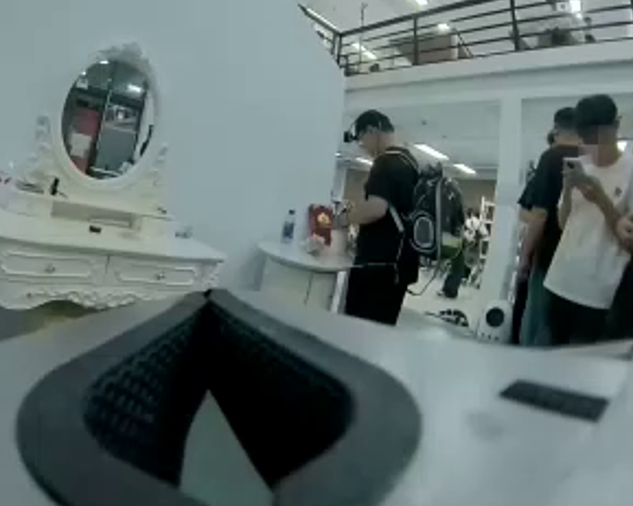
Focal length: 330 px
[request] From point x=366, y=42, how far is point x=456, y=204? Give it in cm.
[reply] 387.2
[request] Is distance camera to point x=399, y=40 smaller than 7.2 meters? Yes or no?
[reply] yes
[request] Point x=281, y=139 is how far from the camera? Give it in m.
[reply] 2.033
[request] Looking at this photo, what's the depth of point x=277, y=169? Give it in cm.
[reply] 207.0
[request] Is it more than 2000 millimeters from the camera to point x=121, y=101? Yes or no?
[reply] no
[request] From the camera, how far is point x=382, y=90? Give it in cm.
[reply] 408.0
